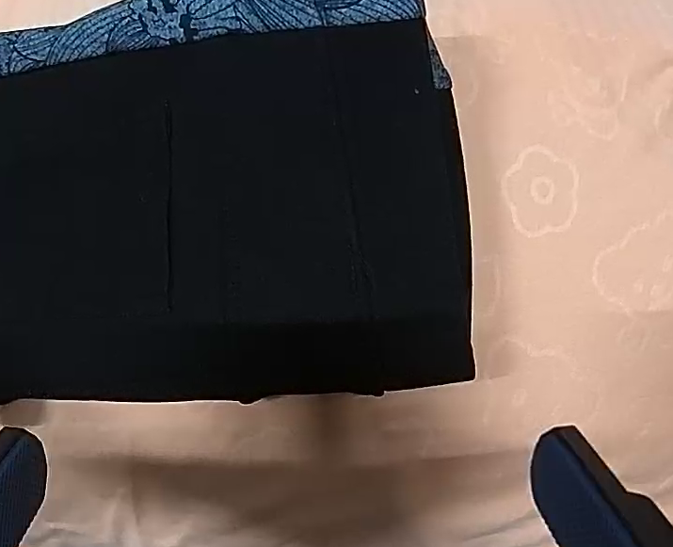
Need the farther of the surface at (528,3) and the surface at (43,546) from the camera.
surface at (528,3)
the depth at the surface at (188,200), in cm? Number only.
19.6
depth of the surface at (456,508)
Use cm. Number only.
26.9
Depth estimate for the surface at (246,303), please. Use cm. Number only.
19.3
I want to know how far the surface at (215,434) is from the camera. Use cm. Number only.
26.9
I want to know how far the surface at (83,27) is from the camera. Use cm. Number only.
20.2
